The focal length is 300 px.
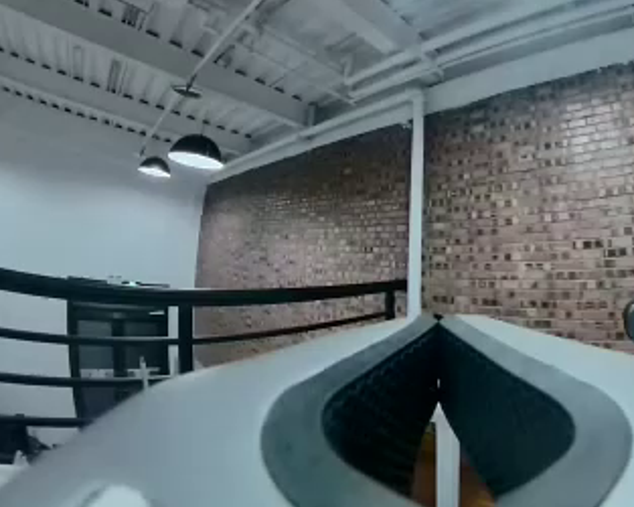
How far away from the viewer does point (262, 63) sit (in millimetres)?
2809

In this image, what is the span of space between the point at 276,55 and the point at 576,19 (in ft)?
8.41

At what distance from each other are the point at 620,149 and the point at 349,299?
8.270 ft

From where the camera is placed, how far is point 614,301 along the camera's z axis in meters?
1.21

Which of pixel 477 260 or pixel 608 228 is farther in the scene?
pixel 477 260

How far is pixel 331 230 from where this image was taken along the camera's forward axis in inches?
125.76

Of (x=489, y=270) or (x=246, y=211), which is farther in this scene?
(x=246, y=211)

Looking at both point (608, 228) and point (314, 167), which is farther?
point (314, 167)

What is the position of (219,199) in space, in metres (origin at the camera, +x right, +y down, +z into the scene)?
(-1.801, -0.920, 5.851)

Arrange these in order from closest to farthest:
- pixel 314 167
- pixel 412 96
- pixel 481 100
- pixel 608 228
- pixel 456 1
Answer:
1. pixel 608 228
2. pixel 456 1
3. pixel 481 100
4. pixel 412 96
5. pixel 314 167

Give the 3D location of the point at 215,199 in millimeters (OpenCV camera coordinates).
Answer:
(-1928, -942, 6014)

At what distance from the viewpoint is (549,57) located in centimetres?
137.2

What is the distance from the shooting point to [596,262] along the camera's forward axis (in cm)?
128.3

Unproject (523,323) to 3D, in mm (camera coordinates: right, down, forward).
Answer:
(1236, 515, 1662)

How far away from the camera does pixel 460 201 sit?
2021mm

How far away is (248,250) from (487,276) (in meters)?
3.54

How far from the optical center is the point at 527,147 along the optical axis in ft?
5.21

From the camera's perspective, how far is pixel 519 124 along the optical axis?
162.0cm

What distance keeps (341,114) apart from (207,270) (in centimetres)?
422.4

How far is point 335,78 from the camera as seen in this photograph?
2777 mm

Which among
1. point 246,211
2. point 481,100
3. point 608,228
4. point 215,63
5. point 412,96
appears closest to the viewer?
point 608,228

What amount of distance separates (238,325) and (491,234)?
3973 millimetres

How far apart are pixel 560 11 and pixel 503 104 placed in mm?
780
